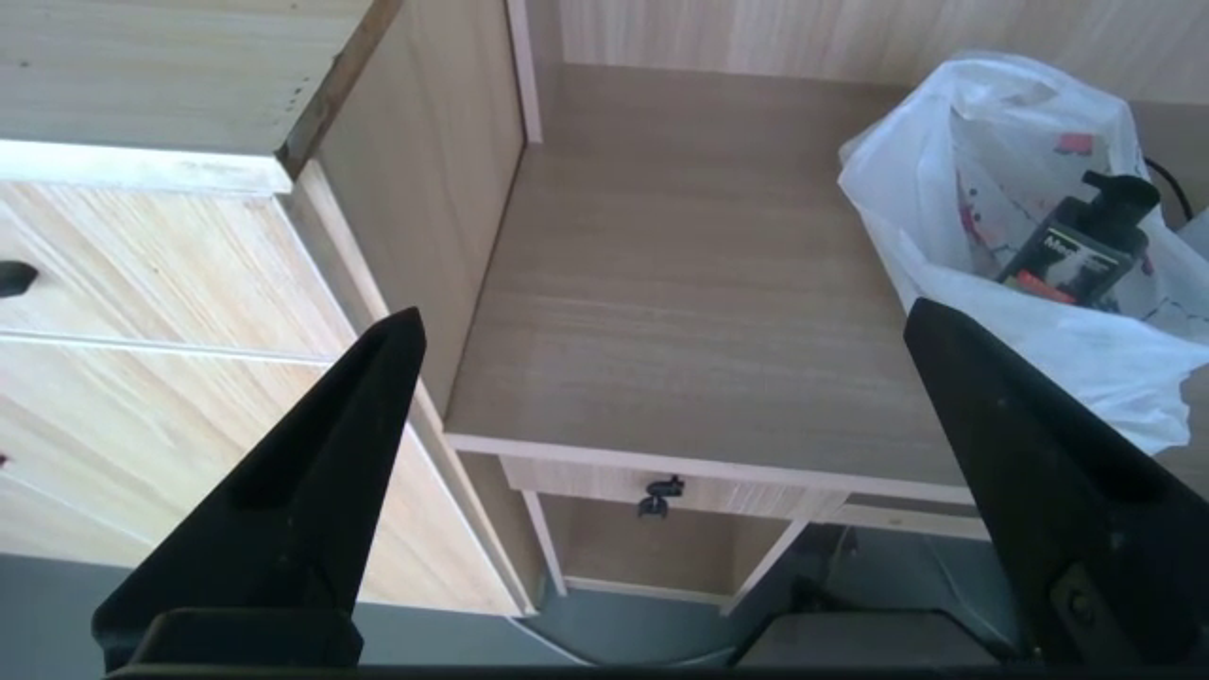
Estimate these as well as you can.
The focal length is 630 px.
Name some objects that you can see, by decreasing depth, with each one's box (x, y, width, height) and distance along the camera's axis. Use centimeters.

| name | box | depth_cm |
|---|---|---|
| white plastic bag | [839, 53, 370, 400] | 54.3 |
| wooden drawer cabinet | [502, 457, 318, 62] | 52.9 |
| black pump bottle | [997, 172, 163, 134] | 43.0 |

